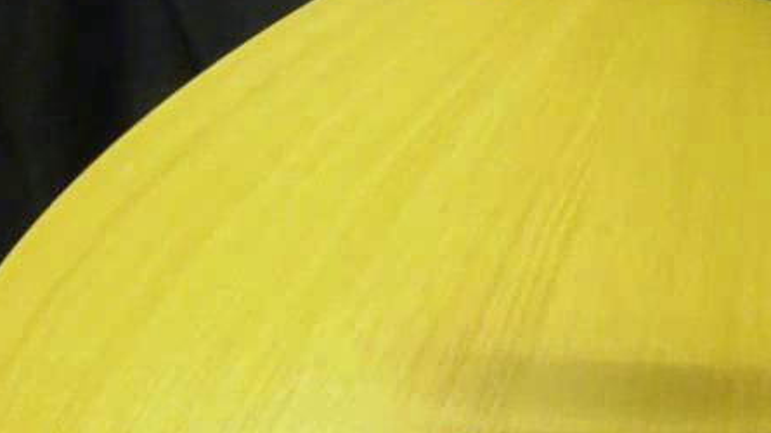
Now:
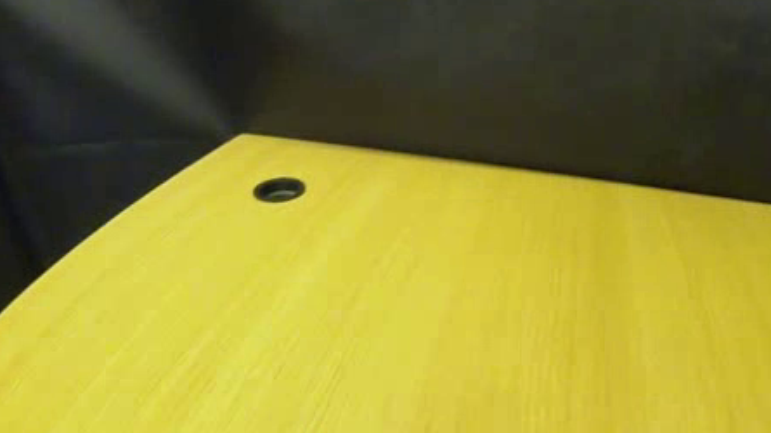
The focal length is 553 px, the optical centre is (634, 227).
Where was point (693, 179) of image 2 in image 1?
out of view
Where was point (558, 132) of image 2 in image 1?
out of view
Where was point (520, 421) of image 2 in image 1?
[766, 201]
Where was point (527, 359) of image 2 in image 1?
[768, 150]
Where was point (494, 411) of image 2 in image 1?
[741, 188]
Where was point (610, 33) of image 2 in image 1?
out of view
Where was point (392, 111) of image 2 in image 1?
out of view
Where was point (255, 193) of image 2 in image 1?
out of view
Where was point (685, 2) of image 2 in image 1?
out of view
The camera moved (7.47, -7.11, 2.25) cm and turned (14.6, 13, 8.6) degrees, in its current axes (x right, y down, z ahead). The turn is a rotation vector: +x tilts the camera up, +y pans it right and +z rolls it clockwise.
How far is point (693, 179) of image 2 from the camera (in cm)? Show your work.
Match in image 1: out of view, so can't triangulate
Estimated depth ≈ 65.3 cm
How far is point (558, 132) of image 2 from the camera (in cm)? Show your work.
Match in image 1: out of view, so can't triangulate
Estimated depth ≈ 60.4 cm
